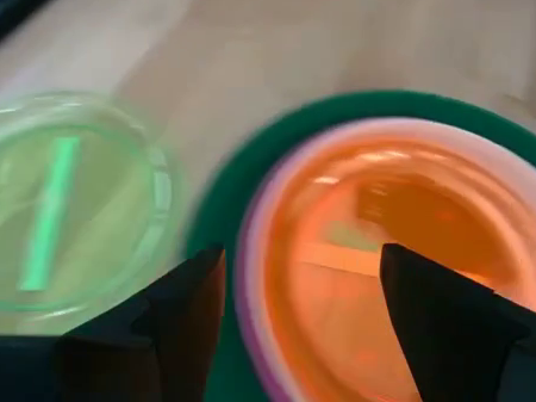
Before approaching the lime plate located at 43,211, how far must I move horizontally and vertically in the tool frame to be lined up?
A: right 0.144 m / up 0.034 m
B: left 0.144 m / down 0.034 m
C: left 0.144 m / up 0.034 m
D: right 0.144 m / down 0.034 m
B
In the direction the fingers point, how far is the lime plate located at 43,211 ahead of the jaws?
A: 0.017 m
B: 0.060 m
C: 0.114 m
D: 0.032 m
C
